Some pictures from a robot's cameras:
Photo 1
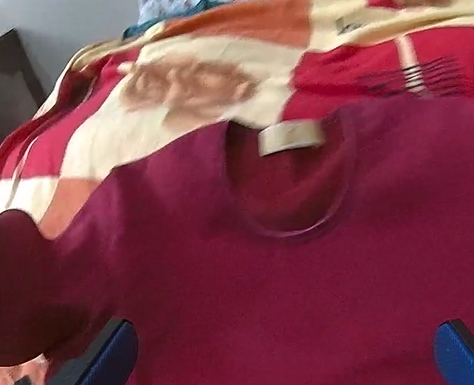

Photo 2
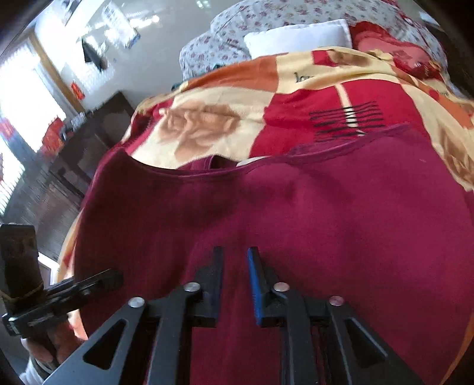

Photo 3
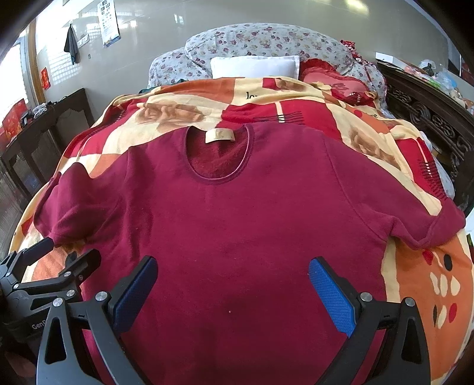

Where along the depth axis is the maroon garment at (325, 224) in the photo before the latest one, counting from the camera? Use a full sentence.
The scene depth at the maroon garment at (325, 224) in the photo before the latest one is 109 mm.
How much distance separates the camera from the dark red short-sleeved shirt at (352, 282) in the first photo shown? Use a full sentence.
The scene depth at the dark red short-sleeved shirt at (352, 282) in the first photo shown is 188 mm.
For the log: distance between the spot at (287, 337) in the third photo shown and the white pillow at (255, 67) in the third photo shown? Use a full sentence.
Measured point to point, the spot at (287, 337) in the third photo shown and the white pillow at (255, 67) in the third photo shown are 855 mm apart.
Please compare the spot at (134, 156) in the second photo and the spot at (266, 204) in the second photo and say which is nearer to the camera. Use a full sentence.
From the camera's viewpoint, the closer of the spot at (134, 156) in the second photo and the spot at (266, 204) in the second photo is the spot at (266, 204) in the second photo.
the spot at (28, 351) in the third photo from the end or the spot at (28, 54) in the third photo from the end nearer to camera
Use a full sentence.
For the spot at (28, 351) in the third photo from the end versus the spot at (28, 54) in the third photo from the end, closer to the camera is the spot at (28, 351) in the third photo from the end.
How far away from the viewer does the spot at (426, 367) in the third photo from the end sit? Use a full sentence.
In camera coordinates, the spot at (426, 367) in the third photo from the end has a depth of 141 mm.
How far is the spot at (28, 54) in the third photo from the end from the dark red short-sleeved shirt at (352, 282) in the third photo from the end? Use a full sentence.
The segment joining the spot at (28, 54) in the third photo from the end and the dark red short-sleeved shirt at (352, 282) in the third photo from the end has a length of 1925 mm.
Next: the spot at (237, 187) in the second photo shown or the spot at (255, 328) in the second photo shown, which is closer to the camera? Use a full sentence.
Between the spot at (237, 187) in the second photo shown and the spot at (255, 328) in the second photo shown, the one that comes first in depth is the spot at (255, 328) in the second photo shown.
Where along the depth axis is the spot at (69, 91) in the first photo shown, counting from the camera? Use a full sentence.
From the lens, the spot at (69, 91) in the first photo shown is about 551 mm away.
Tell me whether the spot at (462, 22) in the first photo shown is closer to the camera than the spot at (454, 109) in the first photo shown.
No
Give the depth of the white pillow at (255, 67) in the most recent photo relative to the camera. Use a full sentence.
The picture puts the white pillow at (255, 67) in the most recent photo at a depth of 612 mm.
